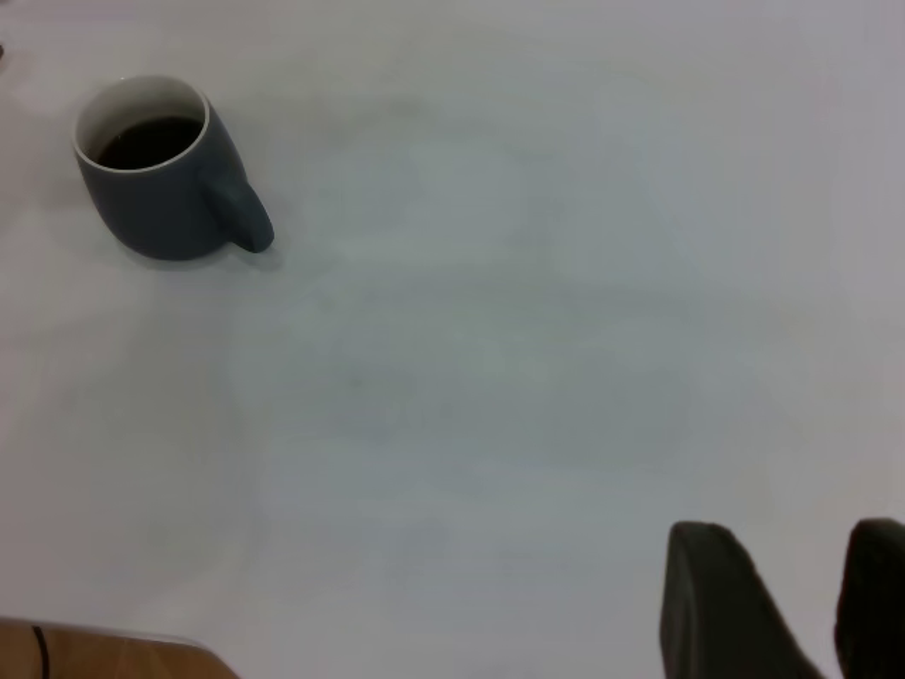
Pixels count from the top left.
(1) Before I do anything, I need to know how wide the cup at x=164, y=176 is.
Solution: The cup at x=164, y=176: about 92 mm.
